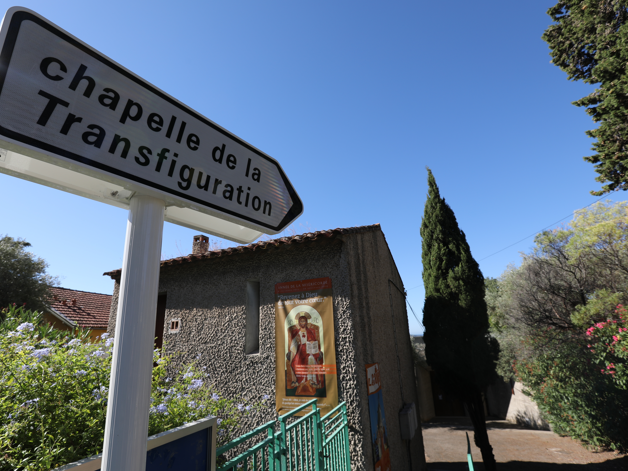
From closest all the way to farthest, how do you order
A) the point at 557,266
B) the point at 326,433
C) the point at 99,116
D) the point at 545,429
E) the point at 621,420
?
the point at 99,116
the point at 326,433
the point at 621,420
the point at 557,266
the point at 545,429

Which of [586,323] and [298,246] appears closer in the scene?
[298,246]

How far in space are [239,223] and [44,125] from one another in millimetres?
611

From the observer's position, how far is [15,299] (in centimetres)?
1102

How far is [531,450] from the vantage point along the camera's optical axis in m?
12.0

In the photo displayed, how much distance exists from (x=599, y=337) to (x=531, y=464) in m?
4.78

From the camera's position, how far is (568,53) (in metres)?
8.68

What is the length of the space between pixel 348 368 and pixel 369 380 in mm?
490

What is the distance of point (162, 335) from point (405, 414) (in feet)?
19.7

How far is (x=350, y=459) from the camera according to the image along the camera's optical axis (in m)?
4.77

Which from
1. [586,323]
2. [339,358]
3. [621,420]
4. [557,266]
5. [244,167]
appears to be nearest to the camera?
[244,167]

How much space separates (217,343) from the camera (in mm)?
6409

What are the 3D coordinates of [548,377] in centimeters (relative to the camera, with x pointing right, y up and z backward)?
(932, -565, -1257)

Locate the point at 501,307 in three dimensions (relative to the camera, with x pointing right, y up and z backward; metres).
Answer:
(10.75, -4.13, -18.15)

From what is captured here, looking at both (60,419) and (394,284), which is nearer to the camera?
(60,419)

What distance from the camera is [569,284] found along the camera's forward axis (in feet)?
41.6

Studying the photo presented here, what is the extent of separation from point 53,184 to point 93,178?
100 mm

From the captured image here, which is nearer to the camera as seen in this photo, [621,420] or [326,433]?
[326,433]

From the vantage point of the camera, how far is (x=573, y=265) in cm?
1264

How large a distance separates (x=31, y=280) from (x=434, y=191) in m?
15.6

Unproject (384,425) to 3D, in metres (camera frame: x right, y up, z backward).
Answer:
(1.36, -3.67, -6.11)

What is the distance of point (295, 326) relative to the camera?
5.83 m

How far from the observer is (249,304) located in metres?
6.50
